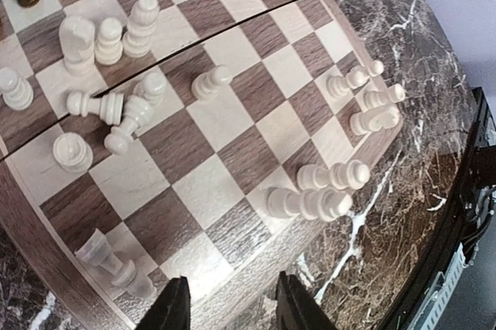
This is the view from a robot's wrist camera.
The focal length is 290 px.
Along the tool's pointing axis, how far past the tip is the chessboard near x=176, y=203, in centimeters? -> The chessboard near x=176, y=203 is 5.6 cm ahead.
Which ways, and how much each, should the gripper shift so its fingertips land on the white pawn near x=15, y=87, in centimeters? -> Go 9.4 cm to the left, 6.4 cm up and 4.0 cm forward.
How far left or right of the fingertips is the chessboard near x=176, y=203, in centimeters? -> About 2.8 cm to the left, I think.
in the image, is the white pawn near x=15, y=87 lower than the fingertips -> No.
